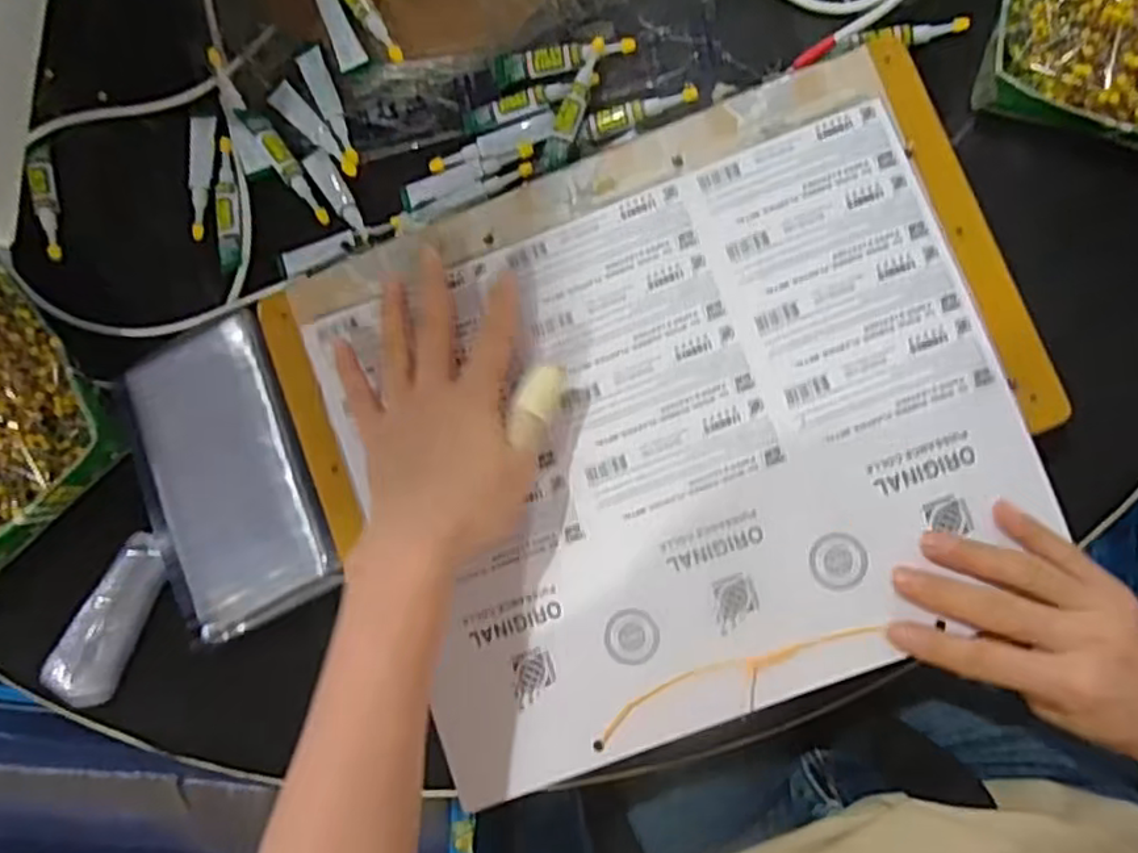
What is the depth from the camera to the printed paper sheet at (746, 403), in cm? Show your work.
Opposite edges: (432, 720), (1046, 469)
Physical size across the line of sight ≈ 33.5 cm
Size in the image = √((1046 - 432)² + (720 - 469)²) = 663 px
Focal length ≈ 790 px
Distance from the camera = focal length · physical size / size in the image = 790 · 33.5 / 663 = 39.9 cm
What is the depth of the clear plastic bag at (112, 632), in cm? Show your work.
Opposite edges: (164, 542), (59, 701)
Physical size across the line of sight ≈ 10.6 cm
Size in the image = √((164 - 59)² + (701 - 542)²) = 191 px
Distance from the camera = focal length · physical size / size in the image = 790 · 10.6 / 191 = 43.8 cm
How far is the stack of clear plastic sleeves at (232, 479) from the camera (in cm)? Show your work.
Opposite edges: (173, 343), (270, 621)
Physical size across the line of sight ≈ 16.4 cm
Size in the image = √((270 - 173)² + (621 - 343)²) = 294 px
Distance from the camera = focal length · physical size / size in the image = 790 · 16.4 / 294 = 44.1 cm
